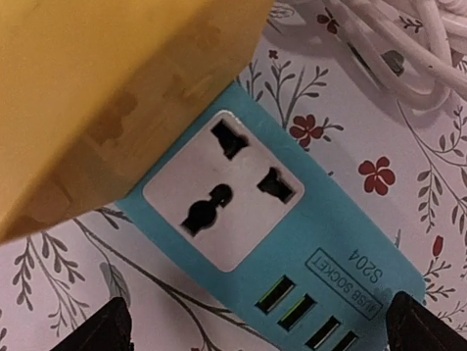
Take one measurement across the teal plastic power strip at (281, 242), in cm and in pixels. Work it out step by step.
Physical size ≈ 4.8 cm
Endpoints: (223, 304), (337, 185)
Size in the image = √((337 - 223)² + (304 - 185)²) = 165 px
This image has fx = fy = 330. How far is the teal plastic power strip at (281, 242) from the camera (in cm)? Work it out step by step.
Depth = focal length × physical size / size in the image = 330 × 4.8 / 165 = 9.6 cm
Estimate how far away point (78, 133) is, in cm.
3.2
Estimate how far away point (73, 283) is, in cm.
10.8
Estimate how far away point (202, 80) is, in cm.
6.2
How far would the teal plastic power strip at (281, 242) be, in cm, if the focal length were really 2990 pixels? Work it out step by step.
Depth = focal length × physical size / size in the image = 2990 × 4.8 / 165 = 87.0 cm
